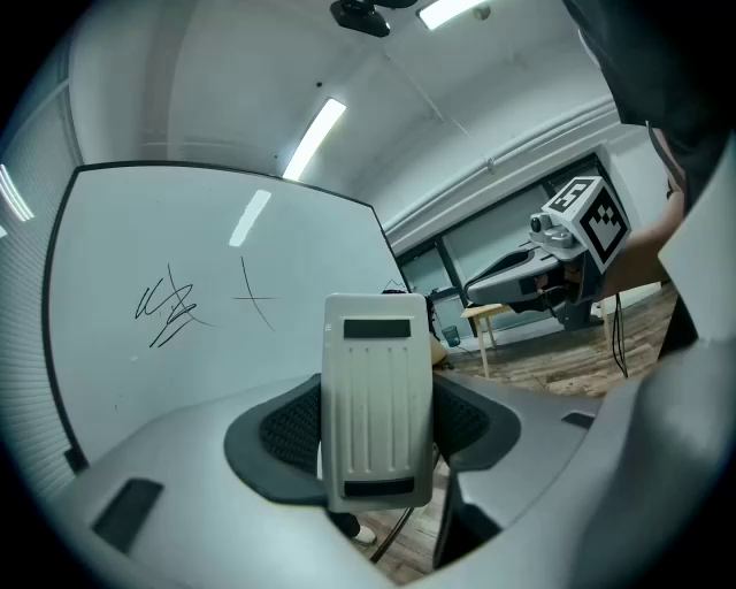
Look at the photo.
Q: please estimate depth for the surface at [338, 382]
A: about 8cm
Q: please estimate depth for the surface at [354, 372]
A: about 8cm
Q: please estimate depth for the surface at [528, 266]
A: about 18cm
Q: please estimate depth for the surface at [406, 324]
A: about 8cm
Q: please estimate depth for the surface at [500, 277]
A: about 21cm
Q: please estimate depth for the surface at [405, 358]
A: about 8cm
